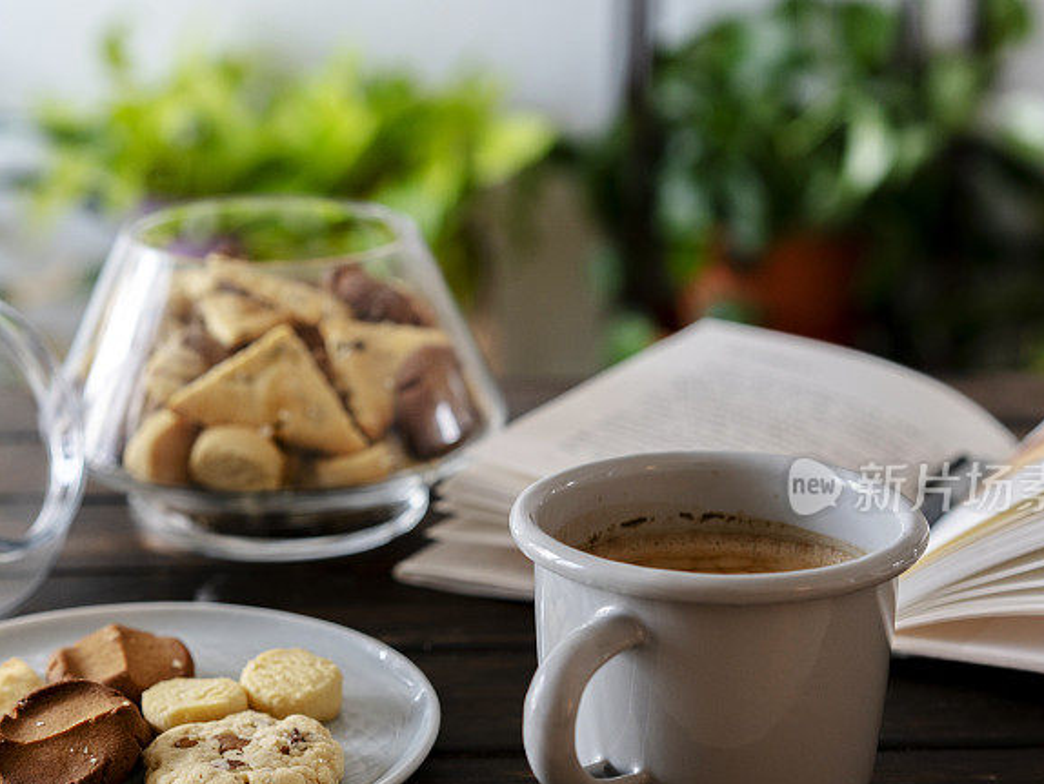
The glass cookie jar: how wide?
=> around 5.6 in
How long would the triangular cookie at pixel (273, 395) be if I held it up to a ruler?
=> around 2.3 in
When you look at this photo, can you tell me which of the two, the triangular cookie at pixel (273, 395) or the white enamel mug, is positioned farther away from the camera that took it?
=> the triangular cookie
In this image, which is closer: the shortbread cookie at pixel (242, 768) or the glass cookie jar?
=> the shortbread cookie
